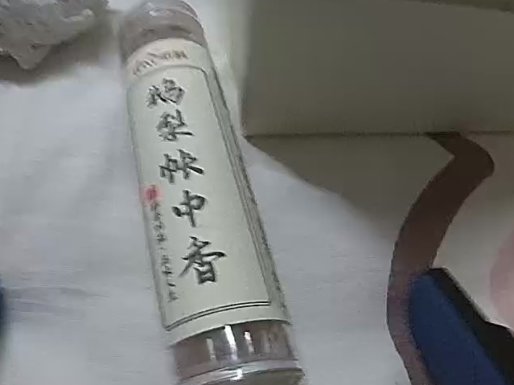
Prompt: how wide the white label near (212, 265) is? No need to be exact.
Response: 2 centimetres

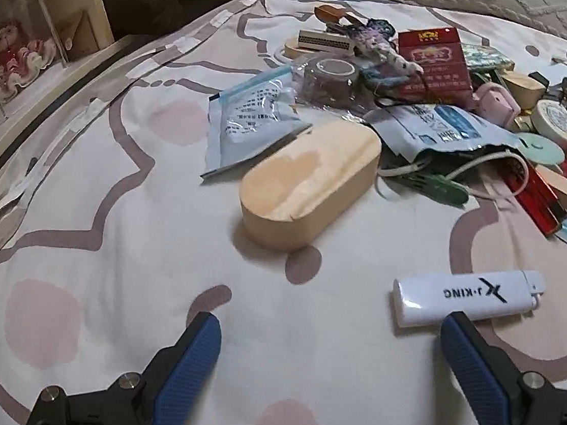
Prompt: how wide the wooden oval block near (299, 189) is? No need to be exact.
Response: 4 centimetres

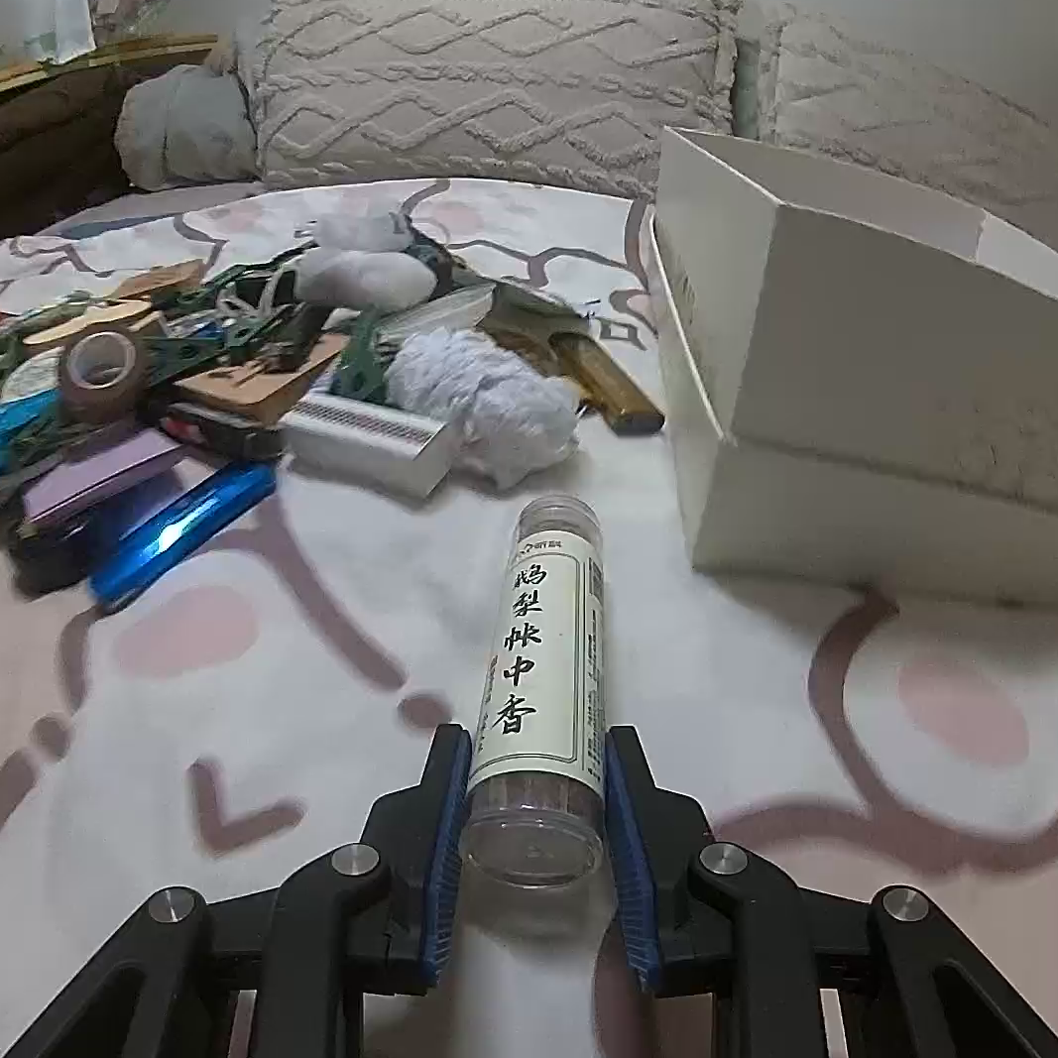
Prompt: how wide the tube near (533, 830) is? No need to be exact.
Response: 2 centimetres

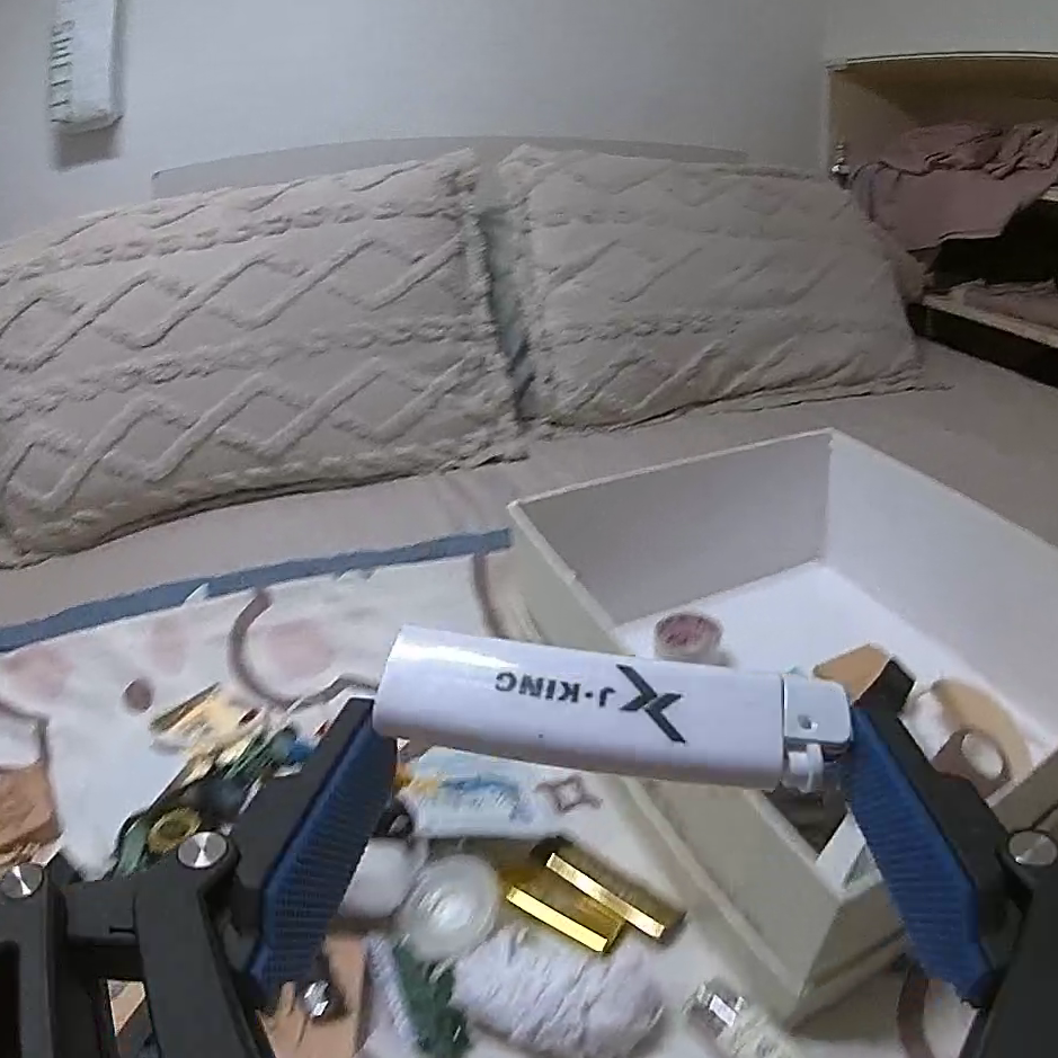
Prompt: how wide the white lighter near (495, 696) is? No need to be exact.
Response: 2 centimetres

